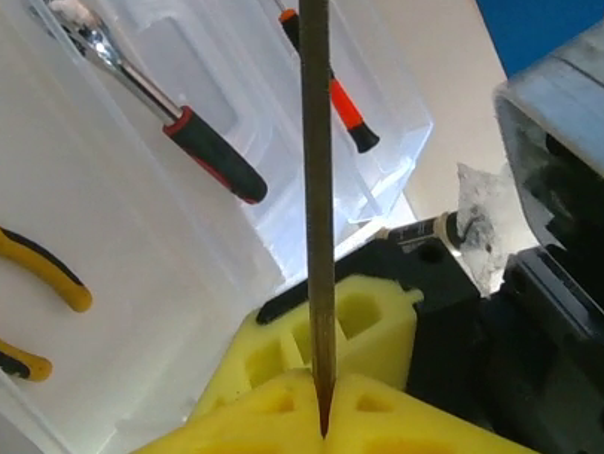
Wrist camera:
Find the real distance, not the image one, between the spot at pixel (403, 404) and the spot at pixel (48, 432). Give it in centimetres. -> Estimated: 18.2 centimetres.
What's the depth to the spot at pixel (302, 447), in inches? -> Its depth is about 2.8 inches.
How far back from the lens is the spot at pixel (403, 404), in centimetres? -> 8.1 centimetres.
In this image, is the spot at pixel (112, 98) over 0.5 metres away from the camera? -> no
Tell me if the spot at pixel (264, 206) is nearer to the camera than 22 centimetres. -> no
